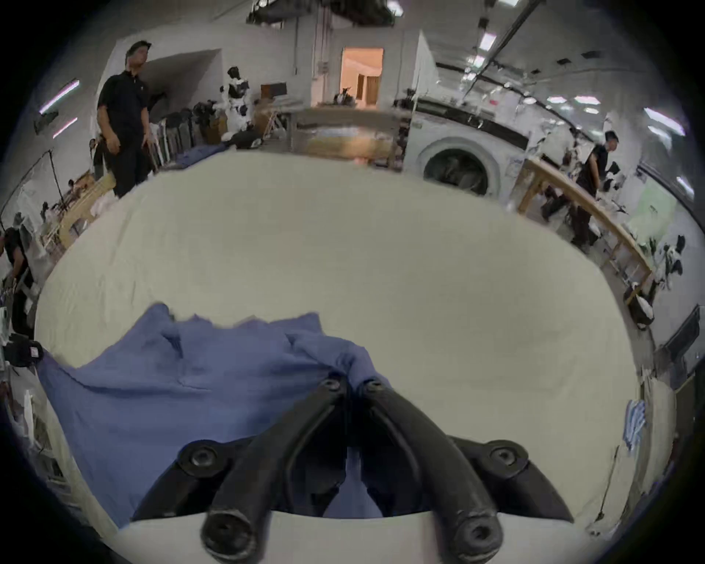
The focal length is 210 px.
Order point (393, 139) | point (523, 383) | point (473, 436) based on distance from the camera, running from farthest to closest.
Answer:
point (393, 139), point (523, 383), point (473, 436)

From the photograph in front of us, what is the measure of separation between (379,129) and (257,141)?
2.82m

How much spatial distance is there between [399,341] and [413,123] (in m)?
1.01

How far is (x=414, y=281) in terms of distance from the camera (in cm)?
28.2

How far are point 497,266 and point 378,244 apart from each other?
0.750ft

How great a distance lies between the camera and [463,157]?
2.657 feet

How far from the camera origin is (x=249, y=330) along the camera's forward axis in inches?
7.03

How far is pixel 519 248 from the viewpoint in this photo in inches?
14.89

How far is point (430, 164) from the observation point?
0.90 meters

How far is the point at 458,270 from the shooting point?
30.6 cm

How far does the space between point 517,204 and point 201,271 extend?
4.405 feet

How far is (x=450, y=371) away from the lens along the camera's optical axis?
19.9cm

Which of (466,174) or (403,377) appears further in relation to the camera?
(466,174)

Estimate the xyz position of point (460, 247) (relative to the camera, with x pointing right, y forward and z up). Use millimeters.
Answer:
(200, 350, 64)

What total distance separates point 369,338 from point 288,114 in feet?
4.70

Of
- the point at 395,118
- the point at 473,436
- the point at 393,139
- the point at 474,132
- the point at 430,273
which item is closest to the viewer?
the point at 473,436

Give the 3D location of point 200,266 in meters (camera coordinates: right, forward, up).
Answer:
(-0.235, 0.268, 0.024)

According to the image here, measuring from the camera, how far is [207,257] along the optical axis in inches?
11.09

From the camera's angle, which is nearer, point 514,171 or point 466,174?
point 514,171

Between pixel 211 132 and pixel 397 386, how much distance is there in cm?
509.9

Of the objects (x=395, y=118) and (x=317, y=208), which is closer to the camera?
(x=317, y=208)

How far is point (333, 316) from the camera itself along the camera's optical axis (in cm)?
23.5

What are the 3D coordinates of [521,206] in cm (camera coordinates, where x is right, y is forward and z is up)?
(91.8, 84.3, 41.1)
